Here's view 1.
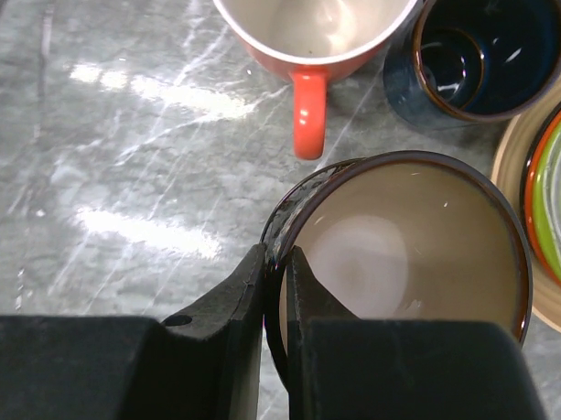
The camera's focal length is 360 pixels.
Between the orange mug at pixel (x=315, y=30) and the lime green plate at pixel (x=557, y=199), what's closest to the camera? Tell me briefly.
Going with the lime green plate.
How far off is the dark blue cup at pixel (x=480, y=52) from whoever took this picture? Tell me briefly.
Roughly 20.0 cm from the viewpoint.
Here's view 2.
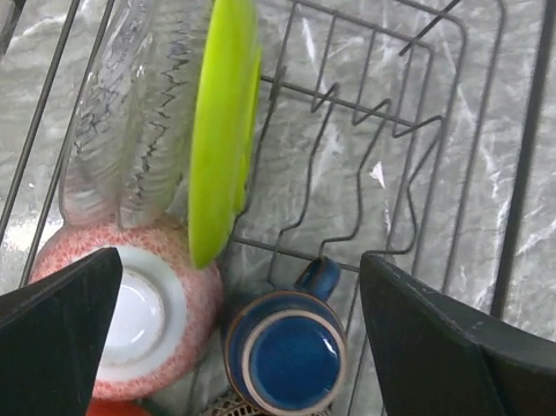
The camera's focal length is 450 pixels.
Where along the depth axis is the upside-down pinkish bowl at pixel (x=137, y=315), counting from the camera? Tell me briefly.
About 22.0 cm.
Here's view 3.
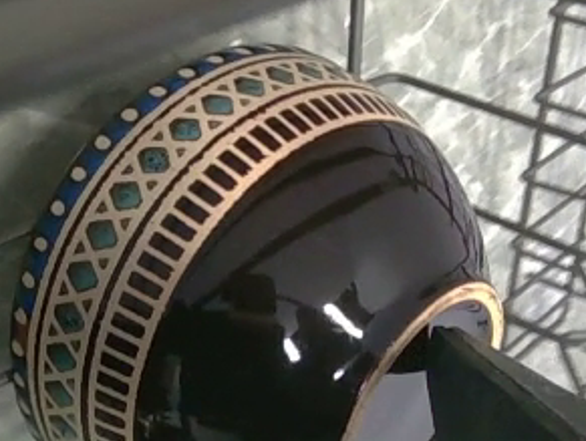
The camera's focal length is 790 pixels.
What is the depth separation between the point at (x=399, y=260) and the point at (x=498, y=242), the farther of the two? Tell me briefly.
The point at (x=498, y=242) is farther by 21.8 cm.
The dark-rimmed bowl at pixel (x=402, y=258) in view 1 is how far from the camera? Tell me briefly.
Somewhere near 17.4 cm.
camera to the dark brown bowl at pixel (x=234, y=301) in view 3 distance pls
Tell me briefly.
13.3 cm or so.
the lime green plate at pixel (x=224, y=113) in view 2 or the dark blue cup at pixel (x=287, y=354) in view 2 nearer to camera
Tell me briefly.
The lime green plate is closer.
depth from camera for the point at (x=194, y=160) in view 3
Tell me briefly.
Looks like 14.0 cm.
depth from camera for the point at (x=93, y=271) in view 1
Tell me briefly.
Looks like 25.9 cm.
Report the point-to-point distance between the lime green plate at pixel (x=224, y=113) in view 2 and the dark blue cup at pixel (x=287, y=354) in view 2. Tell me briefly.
It comes to 11.4 cm.
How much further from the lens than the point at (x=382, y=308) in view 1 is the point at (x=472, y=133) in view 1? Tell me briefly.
It's 5.2 cm farther away.
